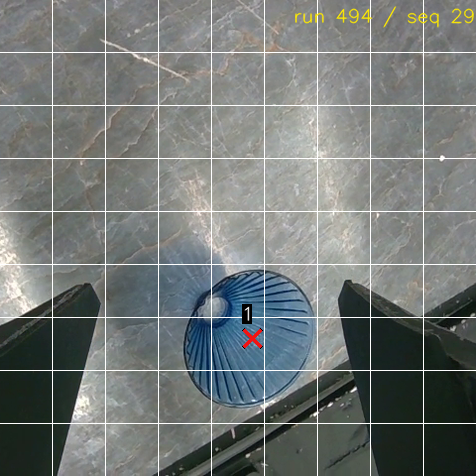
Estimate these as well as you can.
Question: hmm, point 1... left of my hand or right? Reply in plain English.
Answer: Easy: right.

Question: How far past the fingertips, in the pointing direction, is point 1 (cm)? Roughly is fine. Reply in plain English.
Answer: About 7 centimeters along the axis.

